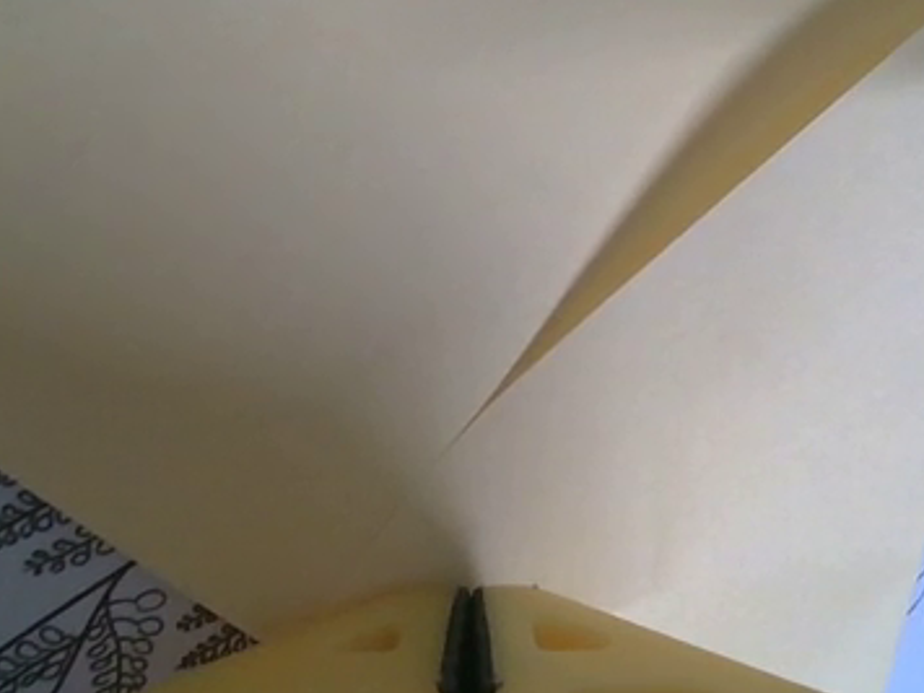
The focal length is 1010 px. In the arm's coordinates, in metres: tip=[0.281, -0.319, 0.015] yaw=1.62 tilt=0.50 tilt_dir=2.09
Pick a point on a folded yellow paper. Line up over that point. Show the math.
Folded yellow paper: pixel (258, 102)
Spot straight below the gripper: (464, 625)
Error right in the picture ≈ -0.017 m
Error up in the picture ≈ 0.049 m
Picture right, in the arm's axes = (cos(yaw), sin(yaw)) = (cos(1.62), sin(1.62)) = (-0.049, 0.999)
Picture up, in the arm's axes = (-sin(yaw), cos(yaw)) = (-0.999, -0.049)
Move = error right * picture right + error up * picture up = -0.017 * (-0.049, 0.999) + 0.049 * (-0.999, -0.049) = (-0.048, -0.019) m
New position = tip + move = (0.281, -0.319) + (-0.048, -0.019) = (0.233, -0.338) m
Distance to move = sqrt((-0.048)^2 + (-0.019)^2) = 0.052 m
Already lined up (within 0.02 m)? 0.052 >= 0.02, so no
